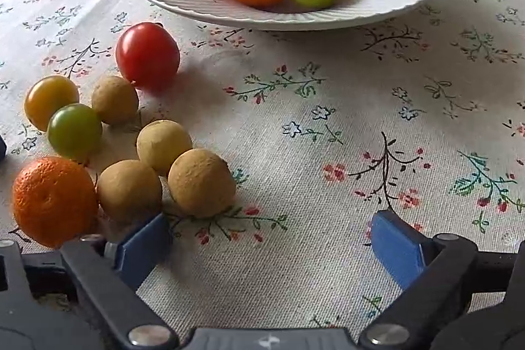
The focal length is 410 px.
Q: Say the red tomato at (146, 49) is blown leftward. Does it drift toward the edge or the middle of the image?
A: the edge
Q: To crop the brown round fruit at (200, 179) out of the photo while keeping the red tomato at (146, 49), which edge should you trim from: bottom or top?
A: bottom
